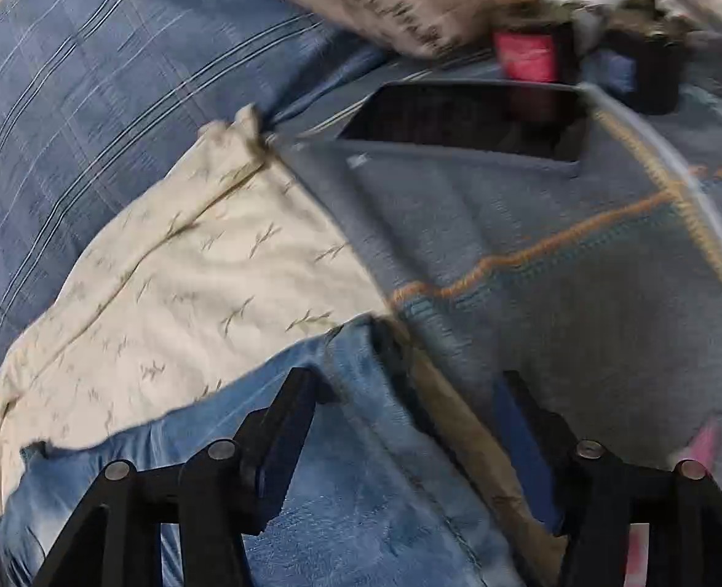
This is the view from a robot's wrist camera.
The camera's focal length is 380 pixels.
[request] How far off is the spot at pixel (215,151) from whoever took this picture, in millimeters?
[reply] 288 mm.
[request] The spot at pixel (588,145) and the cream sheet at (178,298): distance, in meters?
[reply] 0.267 m.
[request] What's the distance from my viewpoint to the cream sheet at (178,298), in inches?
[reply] 9.1 in.
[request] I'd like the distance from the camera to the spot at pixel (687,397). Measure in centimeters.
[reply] 10.8 cm.
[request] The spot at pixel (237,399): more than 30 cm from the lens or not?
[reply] No.
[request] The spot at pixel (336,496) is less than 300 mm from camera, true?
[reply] Yes.
